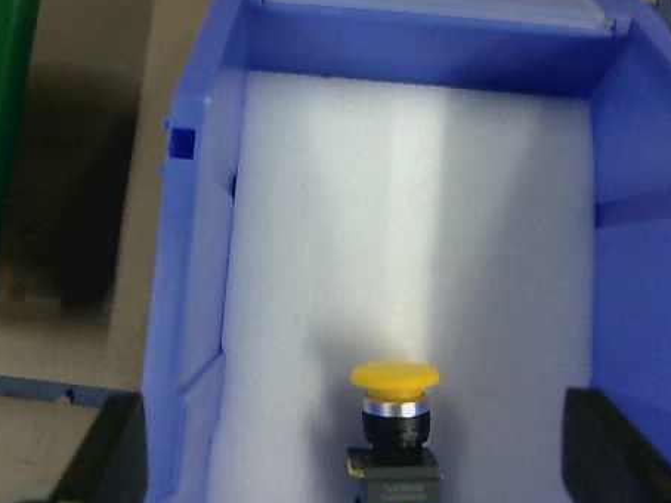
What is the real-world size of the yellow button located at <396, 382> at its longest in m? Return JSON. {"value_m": 0.037}
